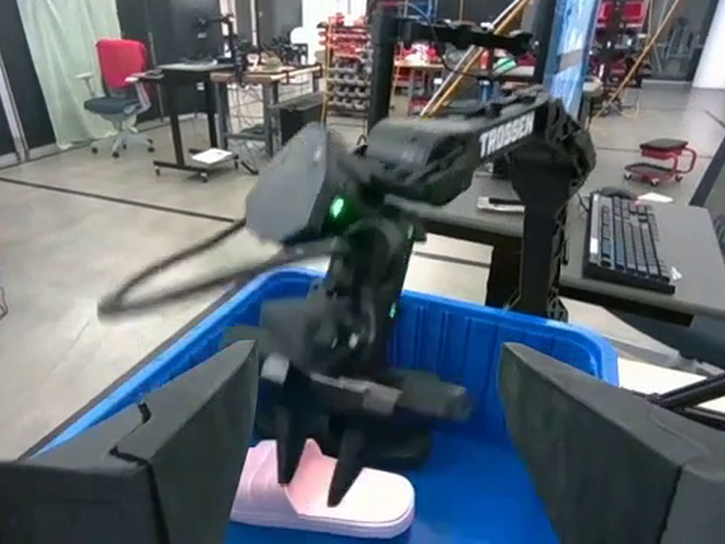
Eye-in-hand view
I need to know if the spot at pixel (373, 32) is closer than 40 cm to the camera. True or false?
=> false
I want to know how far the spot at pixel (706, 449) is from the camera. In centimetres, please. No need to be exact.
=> 6 cm
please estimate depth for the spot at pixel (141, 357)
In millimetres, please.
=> 2091 mm
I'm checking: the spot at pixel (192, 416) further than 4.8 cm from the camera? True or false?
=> true
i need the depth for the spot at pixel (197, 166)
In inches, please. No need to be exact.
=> 164 in
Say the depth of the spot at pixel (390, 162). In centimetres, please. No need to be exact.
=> 35 cm
